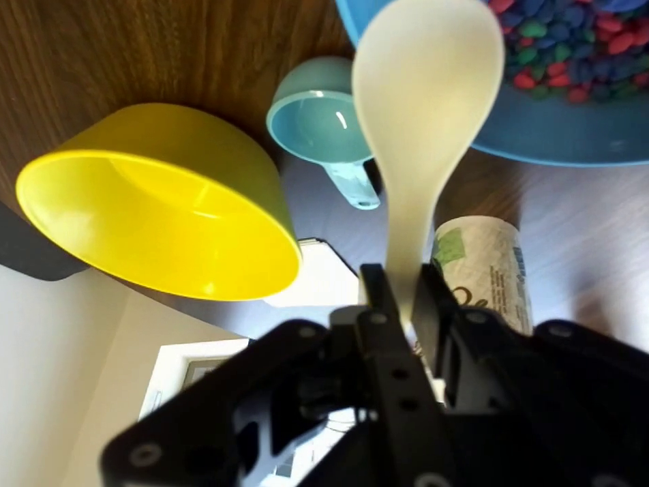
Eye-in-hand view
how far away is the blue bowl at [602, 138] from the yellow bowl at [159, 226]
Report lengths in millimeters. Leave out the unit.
305

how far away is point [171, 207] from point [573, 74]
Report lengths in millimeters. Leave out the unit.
297

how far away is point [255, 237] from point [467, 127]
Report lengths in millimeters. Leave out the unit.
256

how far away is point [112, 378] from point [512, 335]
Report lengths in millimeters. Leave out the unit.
1824

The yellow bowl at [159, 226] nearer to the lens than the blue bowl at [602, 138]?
Nope.

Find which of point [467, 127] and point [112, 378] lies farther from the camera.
point [112, 378]

